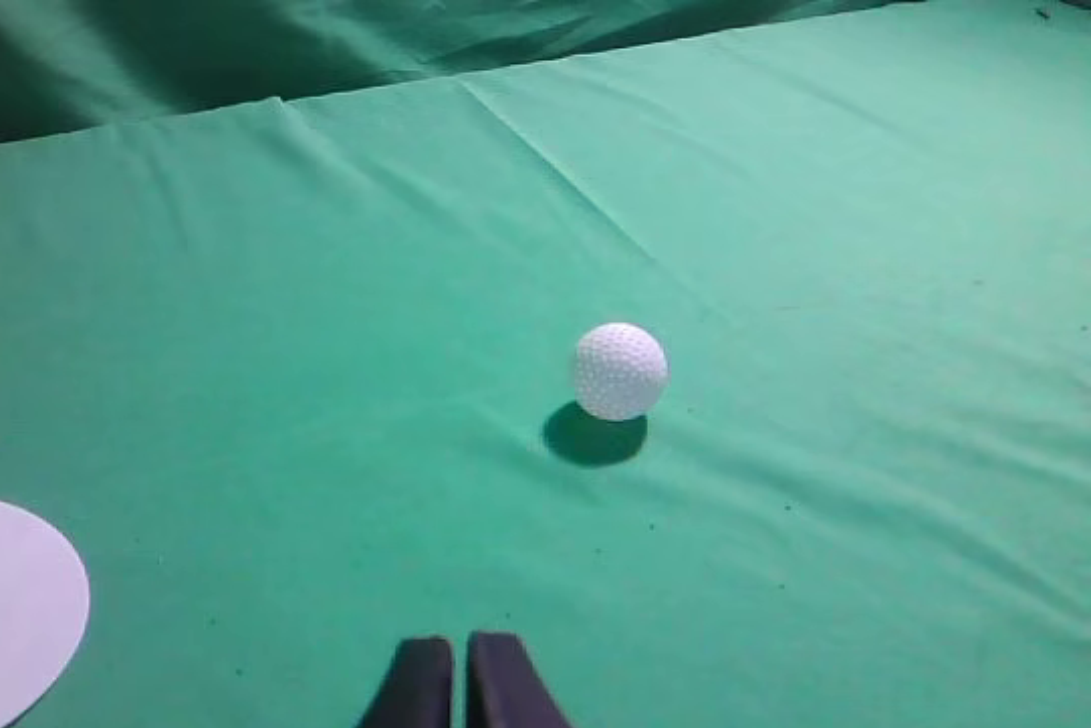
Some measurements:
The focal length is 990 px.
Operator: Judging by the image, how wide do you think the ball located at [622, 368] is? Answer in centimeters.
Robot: 3.7 centimeters, roughly.
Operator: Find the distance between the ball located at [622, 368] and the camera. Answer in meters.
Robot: It's roughly 0.394 meters from the lens.
